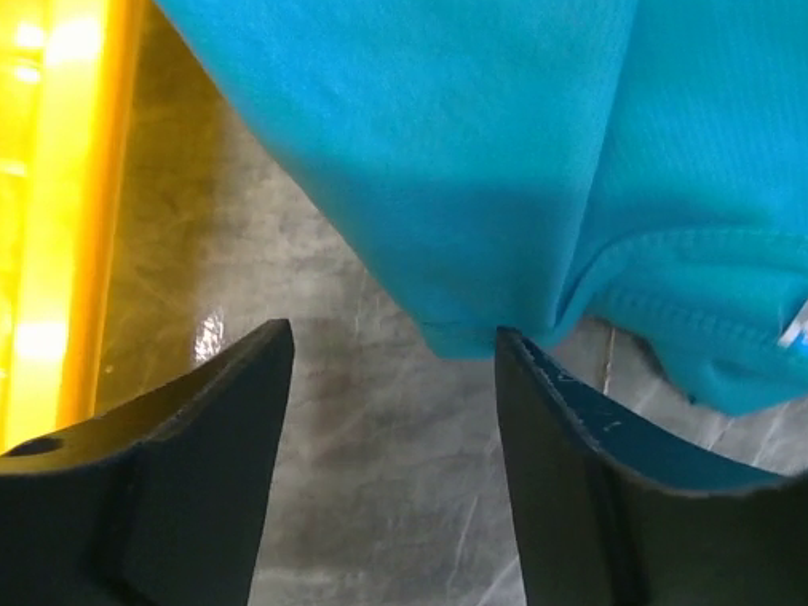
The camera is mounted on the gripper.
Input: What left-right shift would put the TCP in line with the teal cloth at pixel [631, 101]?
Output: 1.8in right.
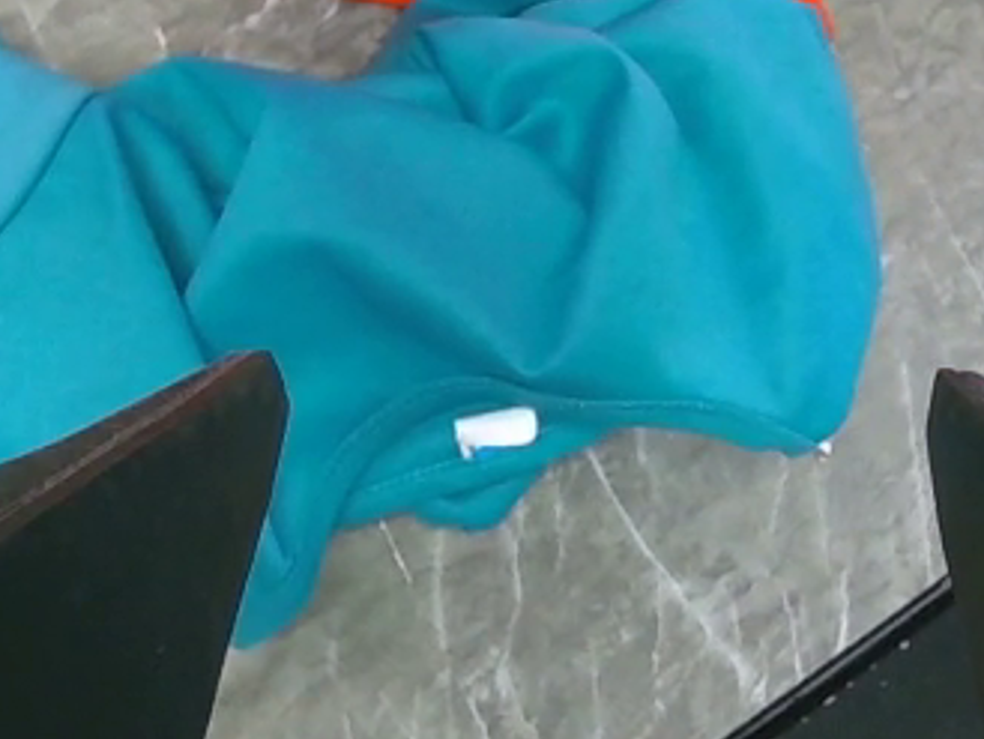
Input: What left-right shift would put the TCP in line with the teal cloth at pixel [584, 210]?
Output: 0.7in left.
